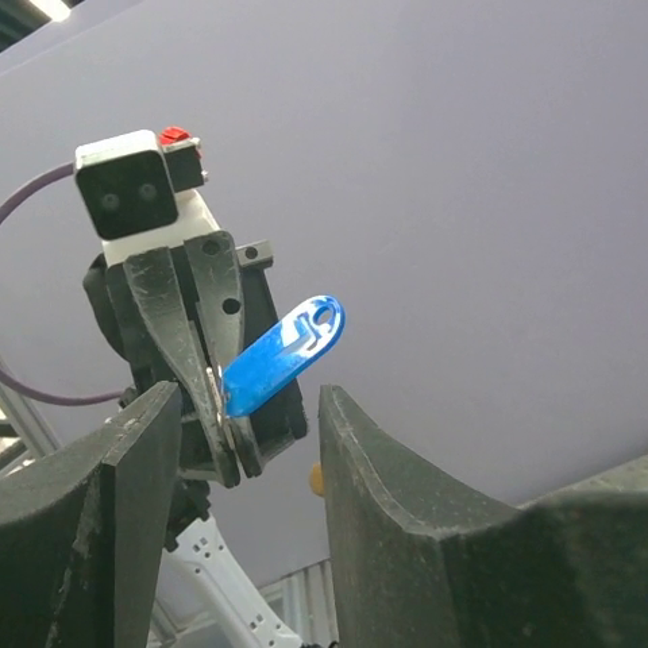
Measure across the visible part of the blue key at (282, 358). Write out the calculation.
True span ≈ 1.7 cm
Edges: (264, 335), (297, 376)
Apparent span = √((297 − 264)² + (376 − 335)²) = 53 px
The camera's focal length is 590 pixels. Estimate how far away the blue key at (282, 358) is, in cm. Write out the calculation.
Depth = focal length × true span / apparent span = 590 × 1.7 / 53 = 18.9 cm
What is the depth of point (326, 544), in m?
0.976
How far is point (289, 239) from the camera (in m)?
0.811
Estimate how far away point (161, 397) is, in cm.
13.0
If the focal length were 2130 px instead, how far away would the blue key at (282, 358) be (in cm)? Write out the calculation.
Depth = focal length × true span / apparent span = 2130 × 1.7 / 53 = 68.3 cm
